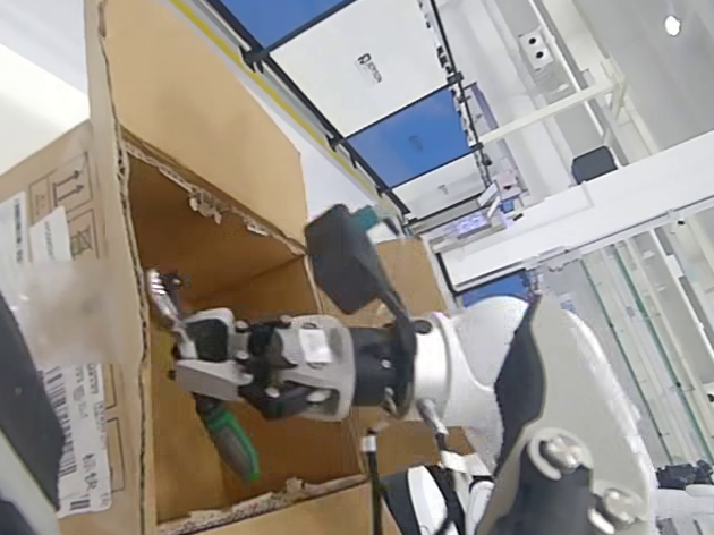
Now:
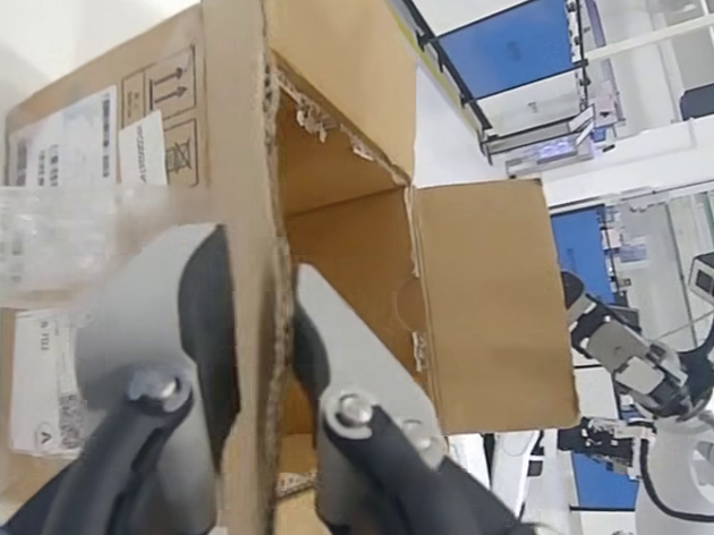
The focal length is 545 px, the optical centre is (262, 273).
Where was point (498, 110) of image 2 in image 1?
[412, 196]
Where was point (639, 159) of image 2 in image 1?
[547, 223]
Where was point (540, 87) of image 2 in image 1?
[445, 171]
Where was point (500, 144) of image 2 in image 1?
[420, 226]
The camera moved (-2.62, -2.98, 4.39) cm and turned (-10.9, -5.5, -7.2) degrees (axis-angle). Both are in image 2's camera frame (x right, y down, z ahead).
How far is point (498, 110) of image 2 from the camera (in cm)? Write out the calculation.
In image 1: (412, 196)
Lens distortion: small
Without the rotation = (412, 196) rotated by (10.9, 5.5, 7.2) degrees = (494, 107)
Disparity in x = 494 - 498 = -4 px, too small to triangulate
Estimated depth ≈ 462.8 cm
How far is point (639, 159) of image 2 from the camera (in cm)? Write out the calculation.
In image 1: (547, 223)
Lens distortion: too large to triangulate
Estimated depth ≈ 430.8 cm
